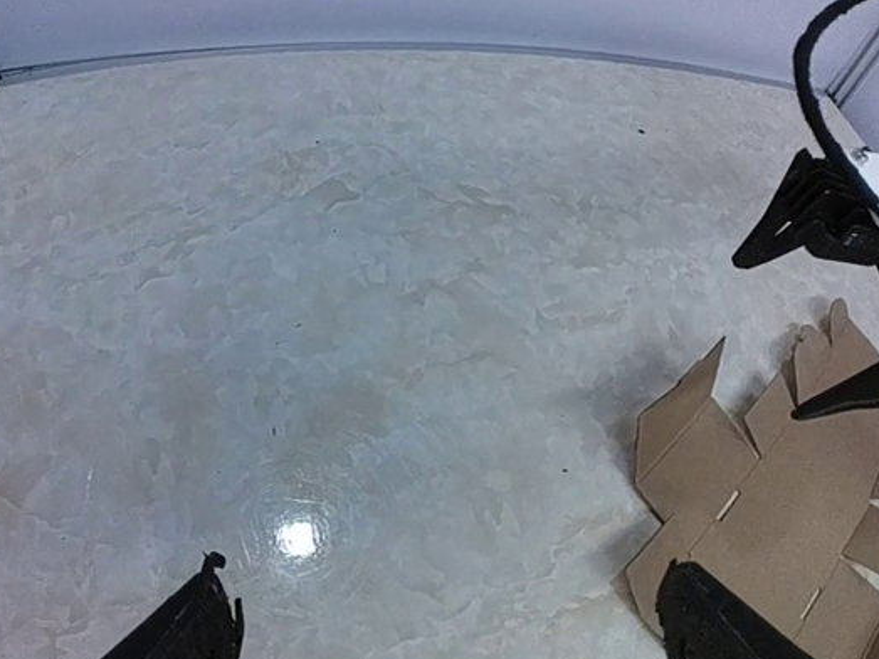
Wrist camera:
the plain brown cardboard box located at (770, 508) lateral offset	Right 24.0 centimeters.
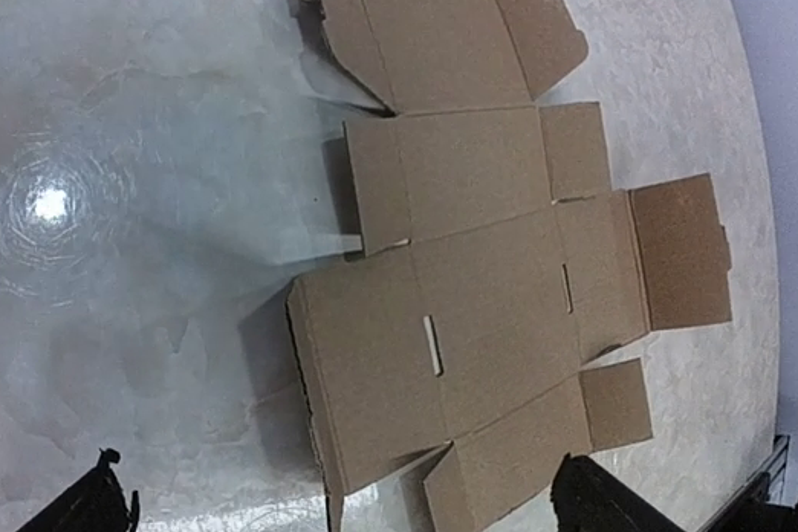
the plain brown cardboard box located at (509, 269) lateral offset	Right 9.5 centimeters.
